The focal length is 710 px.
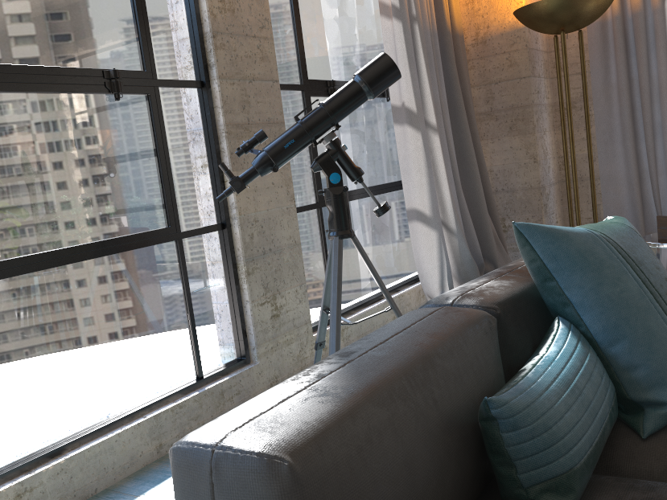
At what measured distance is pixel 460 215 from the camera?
4665mm

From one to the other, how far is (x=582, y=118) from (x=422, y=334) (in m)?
4.70

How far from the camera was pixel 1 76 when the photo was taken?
2.27 meters

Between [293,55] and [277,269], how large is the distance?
1151mm

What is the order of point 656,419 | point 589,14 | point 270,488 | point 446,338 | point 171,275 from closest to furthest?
1. point 270,488
2. point 446,338
3. point 656,419
4. point 171,275
5. point 589,14

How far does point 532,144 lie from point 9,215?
12.9ft

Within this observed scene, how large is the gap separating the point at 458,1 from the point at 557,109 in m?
1.24

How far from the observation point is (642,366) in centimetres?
154

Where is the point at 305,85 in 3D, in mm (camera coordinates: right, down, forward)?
(-149, -867, 3768)

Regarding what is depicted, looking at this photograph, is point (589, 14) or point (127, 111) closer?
point (127, 111)

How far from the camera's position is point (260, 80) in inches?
131

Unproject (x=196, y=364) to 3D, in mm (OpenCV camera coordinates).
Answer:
(-577, 483, 2980)

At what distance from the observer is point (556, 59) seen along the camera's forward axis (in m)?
4.70

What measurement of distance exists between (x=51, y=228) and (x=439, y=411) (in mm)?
1715

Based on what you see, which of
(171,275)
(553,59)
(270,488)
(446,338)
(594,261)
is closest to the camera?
(270,488)

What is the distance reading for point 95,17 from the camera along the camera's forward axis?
2.61m

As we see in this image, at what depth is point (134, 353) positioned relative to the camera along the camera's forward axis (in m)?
2.70

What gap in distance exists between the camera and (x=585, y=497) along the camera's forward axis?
4.16ft

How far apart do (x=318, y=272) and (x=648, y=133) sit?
109 inches

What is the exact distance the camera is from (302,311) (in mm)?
3545

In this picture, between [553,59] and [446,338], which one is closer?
[446,338]

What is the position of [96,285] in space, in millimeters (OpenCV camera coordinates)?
(-862, 130, 2563)

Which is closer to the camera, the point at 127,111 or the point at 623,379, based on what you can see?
the point at 623,379
